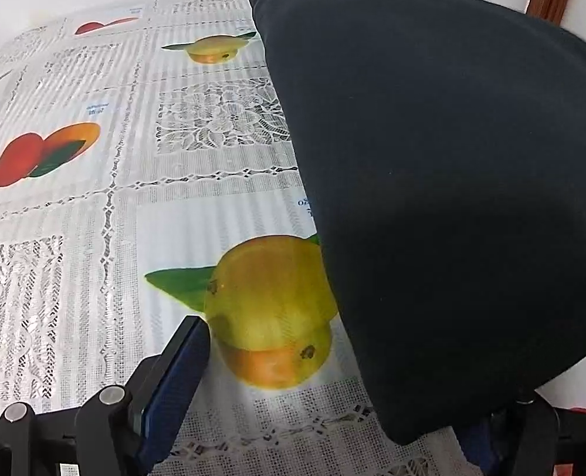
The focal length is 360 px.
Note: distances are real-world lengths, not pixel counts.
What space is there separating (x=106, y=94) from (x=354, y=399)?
9.75 inches

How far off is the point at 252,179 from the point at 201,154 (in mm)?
34

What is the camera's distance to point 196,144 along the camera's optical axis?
18.8 centimetres

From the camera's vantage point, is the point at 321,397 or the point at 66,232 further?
the point at 66,232

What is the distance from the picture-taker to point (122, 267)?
0.448 feet

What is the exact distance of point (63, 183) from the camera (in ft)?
0.544

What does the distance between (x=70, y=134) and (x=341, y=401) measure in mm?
216

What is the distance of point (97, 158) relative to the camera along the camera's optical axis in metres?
0.178

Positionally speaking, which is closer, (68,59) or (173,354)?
(173,354)

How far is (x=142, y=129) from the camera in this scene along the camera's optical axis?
19.6cm

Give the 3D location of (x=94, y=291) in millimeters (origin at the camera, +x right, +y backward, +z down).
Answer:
(-80, -129, 22)

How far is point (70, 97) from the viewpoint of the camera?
223 mm

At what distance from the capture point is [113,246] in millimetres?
143

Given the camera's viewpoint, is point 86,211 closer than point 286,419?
No

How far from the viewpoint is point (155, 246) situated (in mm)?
144

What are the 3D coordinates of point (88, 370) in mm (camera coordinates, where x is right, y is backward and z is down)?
(-73, -107, 47)

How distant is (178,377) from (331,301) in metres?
0.065

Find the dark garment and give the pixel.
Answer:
(467,186)
